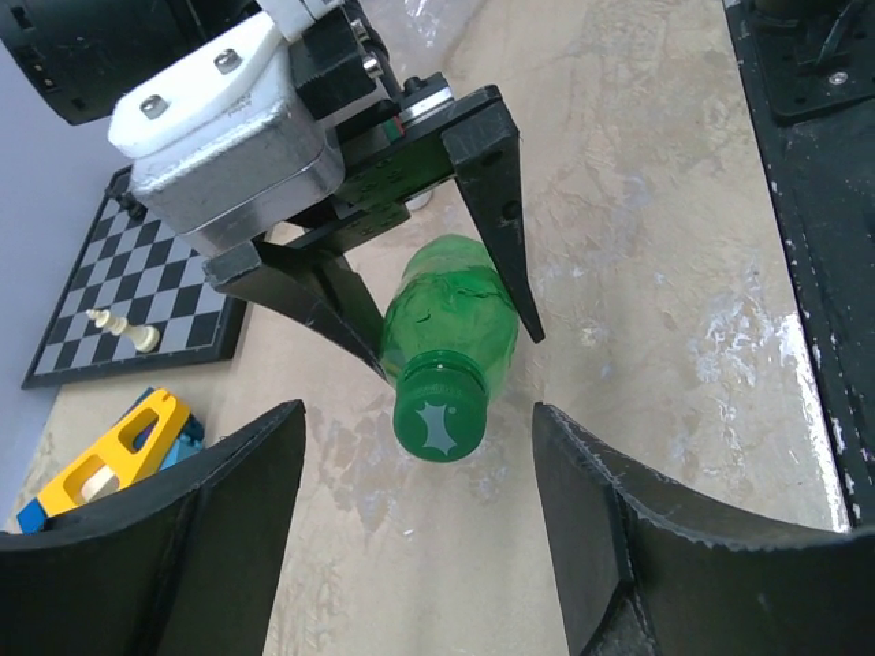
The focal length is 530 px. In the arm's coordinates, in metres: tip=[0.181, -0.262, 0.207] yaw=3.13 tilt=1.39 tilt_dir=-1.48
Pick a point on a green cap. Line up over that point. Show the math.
Green cap: at (442, 402)
Going straight down, the gripper lands at: (452, 443)
Offset right in the image ≈ 0.001 m
Offset up in the image ≈ 0.010 m
Image right, in the arm's axes = (cos(yaw), sin(yaw)) = (cos(3.13), sin(3.13)) = (-1.000, 0.012)
Image up, in the arm's axes = (-sin(yaw), cos(yaw)) = (-0.012, -1.000)
Move = offset right · image right + offset up · image up = 0.001 · (-1.000, 0.012) + 0.010 · (-0.012, -1.000) = (-0.001, -0.010) m
New position = tip + move = (0.181, -0.262) + (-0.001, -0.010) = (0.180, -0.272) m
Length of the move = √((-0.001)² + (-0.010)²) = 0.010 m
Lined up before moving (within 0.02 m)? 0.010 < 0.02, so yes
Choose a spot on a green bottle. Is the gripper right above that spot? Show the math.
Green bottle: at (451, 328)
Going straight down, the gripper lands at: (452, 443)
Offset right in the image ≈ -0.006 m
Offset up in the image ≈ 0.049 m
Image right, in the arm's axes = (cos(yaw), sin(yaw)) = (cos(3.13), sin(3.13)) = (-1.000, 0.012)
Image up, in the arm's axes = (-sin(yaw), cos(yaw)) = (-0.012, -1.000)
Move = offset right · image right + offset up · image up = -0.006 · (-1.000, 0.012) + 0.049 · (-0.012, -1.000) = (0.005, -0.049) m
New position = tip + move = (0.181, -0.262) + (0.005, -0.049) = (0.186, -0.311) m
Length of the move = √(0.005² + (-0.049)²) = 0.049 m
Lined up (within 0.02 m)? 0.049 ≥ 0.02, so no
